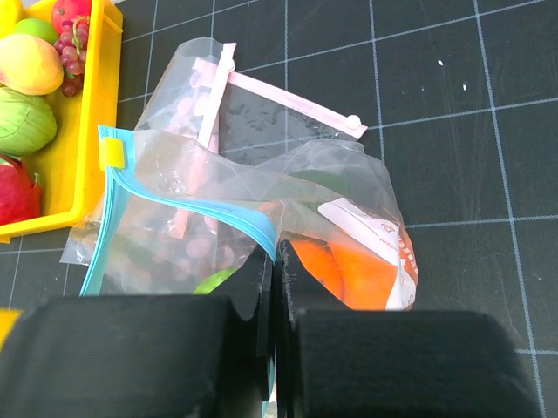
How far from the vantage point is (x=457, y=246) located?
306 mm

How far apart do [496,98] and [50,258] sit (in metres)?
0.581

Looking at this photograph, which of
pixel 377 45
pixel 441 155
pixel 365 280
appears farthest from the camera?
pixel 377 45

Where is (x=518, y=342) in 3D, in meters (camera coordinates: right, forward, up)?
(0.193, 0.275, -0.109)

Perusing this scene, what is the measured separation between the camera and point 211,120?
415 mm

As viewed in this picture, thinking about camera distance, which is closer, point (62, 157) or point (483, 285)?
point (483, 285)

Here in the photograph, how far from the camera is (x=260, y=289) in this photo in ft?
0.290

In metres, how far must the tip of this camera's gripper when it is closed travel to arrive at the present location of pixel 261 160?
0.258

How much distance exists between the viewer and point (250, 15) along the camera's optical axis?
17.84 inches

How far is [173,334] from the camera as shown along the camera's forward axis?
32 millimetres

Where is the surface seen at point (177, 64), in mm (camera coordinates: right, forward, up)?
(-142, 466, 197)

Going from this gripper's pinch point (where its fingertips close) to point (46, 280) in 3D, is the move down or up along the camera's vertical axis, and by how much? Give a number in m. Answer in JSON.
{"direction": "down", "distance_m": 0.083}

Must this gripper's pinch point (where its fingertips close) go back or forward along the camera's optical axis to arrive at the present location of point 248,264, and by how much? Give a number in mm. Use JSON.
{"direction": "back", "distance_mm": 40}

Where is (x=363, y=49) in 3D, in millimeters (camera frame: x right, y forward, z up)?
(93, 384, 180)

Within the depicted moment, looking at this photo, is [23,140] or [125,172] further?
[23,140]

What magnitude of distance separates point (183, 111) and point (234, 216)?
1.179ft

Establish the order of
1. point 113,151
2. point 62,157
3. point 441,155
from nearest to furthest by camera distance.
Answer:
point 113,151
point 441,155
point 62,157

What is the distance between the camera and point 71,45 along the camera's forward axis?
1.501 ft

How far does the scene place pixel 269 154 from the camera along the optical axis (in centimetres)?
39.3

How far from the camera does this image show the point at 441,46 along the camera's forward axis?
0.354 meters

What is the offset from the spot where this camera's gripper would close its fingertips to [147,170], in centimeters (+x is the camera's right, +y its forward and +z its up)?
(-6.3, 2.0, 3.7)

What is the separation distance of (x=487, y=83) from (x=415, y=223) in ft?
0.509

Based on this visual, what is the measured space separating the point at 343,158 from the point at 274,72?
153 millimetres

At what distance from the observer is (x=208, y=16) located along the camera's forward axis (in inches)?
18.87

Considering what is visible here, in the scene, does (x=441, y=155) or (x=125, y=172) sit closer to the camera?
(x=125, y=172)

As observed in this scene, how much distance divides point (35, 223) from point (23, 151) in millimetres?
144

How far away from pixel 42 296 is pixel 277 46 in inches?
18.15
